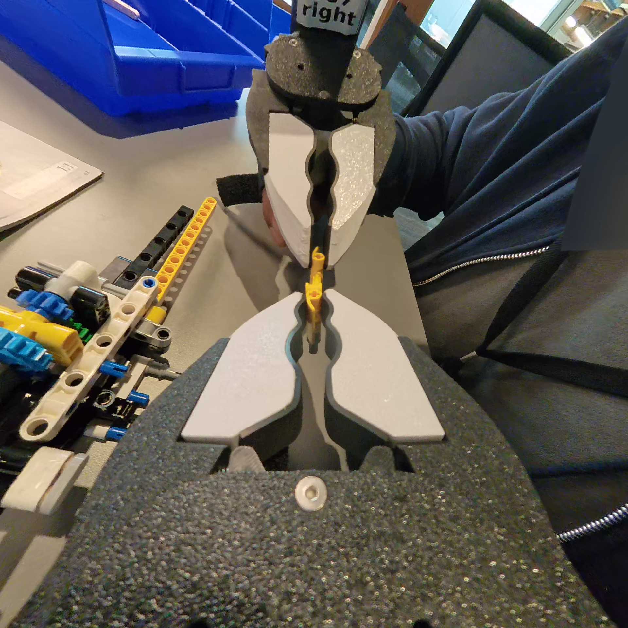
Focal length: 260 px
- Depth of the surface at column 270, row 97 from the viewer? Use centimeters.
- Roughly 15.6 cm.
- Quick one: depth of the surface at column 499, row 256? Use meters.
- The camera is 0.228 m from the surface at column 499, row 256.
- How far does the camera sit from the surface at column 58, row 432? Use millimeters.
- That's 88 mm.
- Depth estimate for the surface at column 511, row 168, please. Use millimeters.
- Estimated at 248 mm.
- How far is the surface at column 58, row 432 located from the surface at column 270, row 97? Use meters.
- Around 0.191 m, point to point.
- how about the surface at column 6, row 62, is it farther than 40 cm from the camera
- nope
